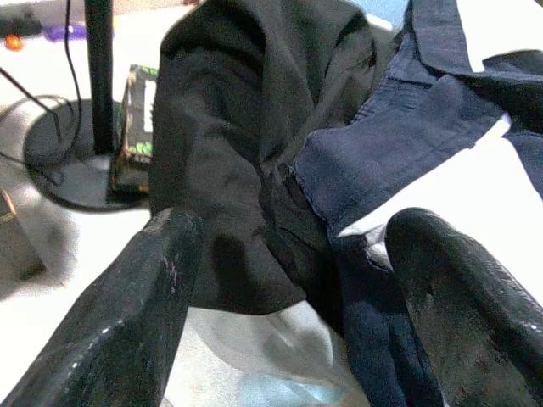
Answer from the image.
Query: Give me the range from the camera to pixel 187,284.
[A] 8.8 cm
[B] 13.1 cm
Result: A
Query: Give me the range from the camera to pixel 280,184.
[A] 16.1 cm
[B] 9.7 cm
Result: A
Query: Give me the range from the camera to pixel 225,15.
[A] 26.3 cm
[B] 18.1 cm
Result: B
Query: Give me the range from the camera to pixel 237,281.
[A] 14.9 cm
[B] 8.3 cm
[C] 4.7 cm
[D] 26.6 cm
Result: A
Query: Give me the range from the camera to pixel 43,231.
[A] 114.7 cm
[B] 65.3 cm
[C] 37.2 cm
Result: B
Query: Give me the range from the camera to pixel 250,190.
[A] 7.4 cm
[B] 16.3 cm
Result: B
